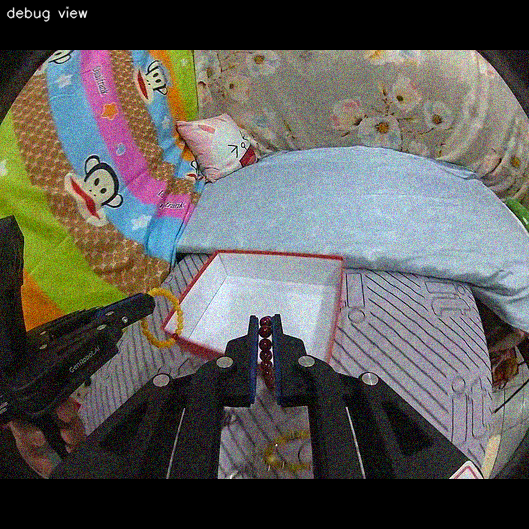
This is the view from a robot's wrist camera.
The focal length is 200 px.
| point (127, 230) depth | 46.1 centimetres. |
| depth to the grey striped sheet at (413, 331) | 23.5 centimetres. |
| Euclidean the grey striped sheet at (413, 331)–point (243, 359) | 27.6 centimetres. |
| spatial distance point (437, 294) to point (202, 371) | 37.5 centimetres. |
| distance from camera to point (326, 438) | 4.3 centimetres. |
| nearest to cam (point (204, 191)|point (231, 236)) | Point (231, 236). |
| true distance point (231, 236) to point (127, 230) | 30.2 centimetres. |
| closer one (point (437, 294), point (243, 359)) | Point (243, 359). |
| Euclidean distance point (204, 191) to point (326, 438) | 83.7 centimetres. |
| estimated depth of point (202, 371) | 7.3 centimetres. |
